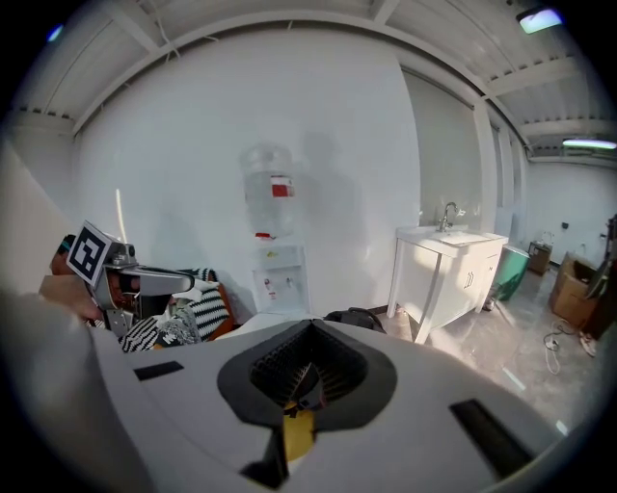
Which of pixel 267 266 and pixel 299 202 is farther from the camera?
pixel 299 202

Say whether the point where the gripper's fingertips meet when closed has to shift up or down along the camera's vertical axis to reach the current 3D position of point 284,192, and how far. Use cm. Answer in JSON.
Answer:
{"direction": "up", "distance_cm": 31.3}

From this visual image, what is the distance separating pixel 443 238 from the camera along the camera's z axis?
801mm

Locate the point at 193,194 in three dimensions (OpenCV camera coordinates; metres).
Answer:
(-0.806, -0.361, 0.802)

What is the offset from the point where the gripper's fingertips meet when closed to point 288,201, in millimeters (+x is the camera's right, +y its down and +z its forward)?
(-103, -278, 579)

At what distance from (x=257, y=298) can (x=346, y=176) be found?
0.91 meters

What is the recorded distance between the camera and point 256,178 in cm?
59.8

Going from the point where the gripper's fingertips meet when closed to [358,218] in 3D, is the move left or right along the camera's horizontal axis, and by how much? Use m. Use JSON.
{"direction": "right", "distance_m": 0.330}

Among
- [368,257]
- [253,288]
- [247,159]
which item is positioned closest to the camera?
[247,159]

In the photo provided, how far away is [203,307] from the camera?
0.70 m

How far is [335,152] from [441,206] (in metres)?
1.20

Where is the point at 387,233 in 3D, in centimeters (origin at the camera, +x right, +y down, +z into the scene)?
(57.0, -10.7, 102.1)

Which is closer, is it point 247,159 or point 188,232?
point 247,159

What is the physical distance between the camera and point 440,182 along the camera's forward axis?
1083 mm

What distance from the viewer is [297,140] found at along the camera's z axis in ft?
2.59

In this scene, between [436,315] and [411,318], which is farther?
[411,318]

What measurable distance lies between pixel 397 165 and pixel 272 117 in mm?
924

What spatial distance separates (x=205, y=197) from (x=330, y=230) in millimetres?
873

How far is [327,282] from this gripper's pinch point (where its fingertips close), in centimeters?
99.8

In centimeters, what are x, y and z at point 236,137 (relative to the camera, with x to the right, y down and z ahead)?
(-47.8, -70.9, 73.9)

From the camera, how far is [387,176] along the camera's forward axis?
2.980ft

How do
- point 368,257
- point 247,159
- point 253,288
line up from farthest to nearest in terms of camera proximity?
point 368,257 → point 253,288 → point 247,159

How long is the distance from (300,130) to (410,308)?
58.60 inches

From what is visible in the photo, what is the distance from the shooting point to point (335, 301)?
113.4 cm

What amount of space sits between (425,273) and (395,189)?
0.63m

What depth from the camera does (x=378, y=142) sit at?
837mm

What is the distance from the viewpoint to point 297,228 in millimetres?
845
